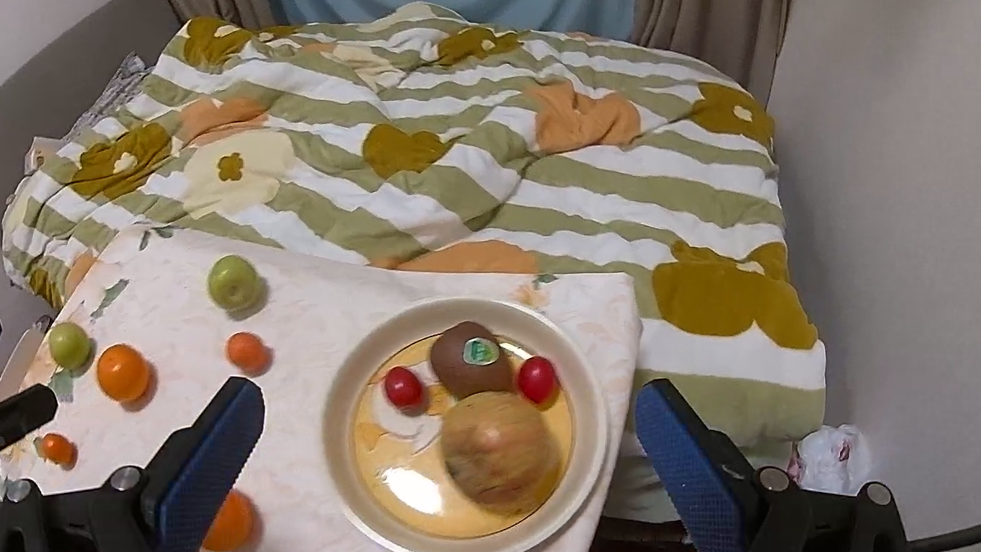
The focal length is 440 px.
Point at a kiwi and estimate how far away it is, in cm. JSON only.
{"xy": [466, 357], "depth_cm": 29.6}
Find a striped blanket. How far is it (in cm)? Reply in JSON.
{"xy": [422, 138], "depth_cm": 80.5}
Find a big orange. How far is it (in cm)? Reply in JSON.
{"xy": [122, 370], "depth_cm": 32.4}
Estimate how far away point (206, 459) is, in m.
0.075
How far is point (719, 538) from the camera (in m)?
0.060
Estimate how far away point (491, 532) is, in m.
0.253
